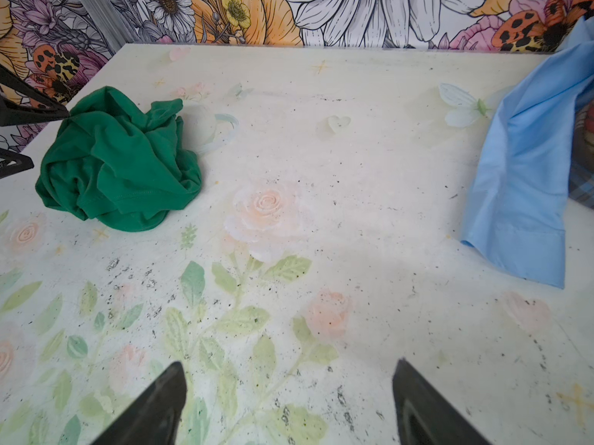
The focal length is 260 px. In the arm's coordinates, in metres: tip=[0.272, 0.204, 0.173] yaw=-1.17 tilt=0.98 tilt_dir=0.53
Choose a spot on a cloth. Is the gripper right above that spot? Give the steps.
Cloth: pixel (120, 173)
Going straight down, the gripper lands at: (322, 376)
Offset right in the picture ≈ -0.223 m
Offset up in the picture ≈ 0.203 m
Picture right, in the arm's axes = (cos(yaw), sin(yaw)) = (cos(-1.17), sin(-1.17)) = (0.390, -0.921)
Picture up, in the arm's axes = (-sin(yaw), cos(yaw)) = (0.921, 0.390)
Move = offset right · picture right + offset up · picture up = -0.223 · (0.390, -0.921) + 0.203 · (0.921, 0.390) = (0.100, 0.285) m
Target = tip + move = (0.272, 0.204) + (0.100, 0.285) = (0.372, 0.489) m
Length of the move = √(0.100² + 0.285²) = 0.302 m
Lined up (within 0.02 m)? 0.302 ≥ 0.02, so no
